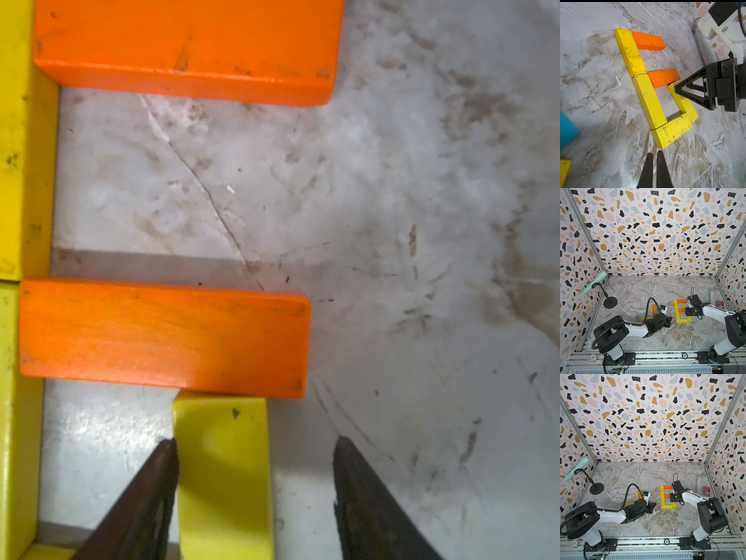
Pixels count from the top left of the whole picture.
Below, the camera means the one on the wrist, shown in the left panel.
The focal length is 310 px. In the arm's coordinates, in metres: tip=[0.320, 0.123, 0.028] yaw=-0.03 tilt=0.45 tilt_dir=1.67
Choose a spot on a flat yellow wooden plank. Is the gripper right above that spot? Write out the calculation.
Flat yellow wooden plank: at (225, 484)
Where the gripper would land: (259, 457)
Error right in the image ≈ -0.010 m
Error up in the image ≈ -0.007 m
Image right, in the arm's axes = (cos(yaw), sin(yaw)) = (cos(-0.03), sin(-0.03)) = (1.000, -0.030)
Image up, in the arm's axes = (-sin(yaw), cos(yaw)) = (0.030, 1.000)
Move = error right × image right + error up × image up = -0.010 × (1.000, -0.030) + (-0.007) × (0.030, 1.000) = (-0.010, -0.007) m
New position = tip + move = (0.320, 0.123) + (-0.010, -0.007) = (0.310, 0.116) m
Length of the move = √((-0.010)² + (-0.007)²) = 0.012 m
Lined up (within 0.02 m)? 0.012 < 0.02, so yes
